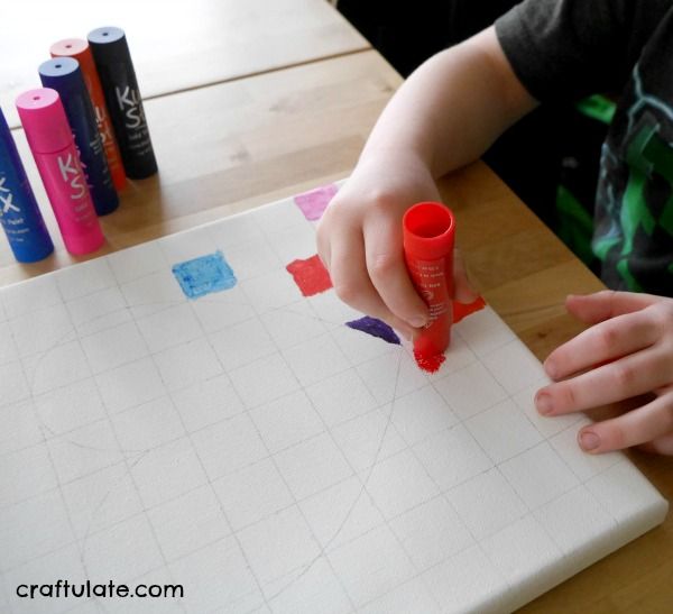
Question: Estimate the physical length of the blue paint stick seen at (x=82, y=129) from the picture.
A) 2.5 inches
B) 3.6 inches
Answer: B

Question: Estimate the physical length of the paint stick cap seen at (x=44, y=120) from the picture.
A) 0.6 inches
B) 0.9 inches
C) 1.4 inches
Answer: C

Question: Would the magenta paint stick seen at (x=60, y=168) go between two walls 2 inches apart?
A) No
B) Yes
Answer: B

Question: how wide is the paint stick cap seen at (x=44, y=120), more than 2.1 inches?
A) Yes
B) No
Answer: B

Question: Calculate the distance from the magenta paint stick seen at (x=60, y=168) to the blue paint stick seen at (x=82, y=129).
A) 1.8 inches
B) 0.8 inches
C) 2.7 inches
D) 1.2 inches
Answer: D

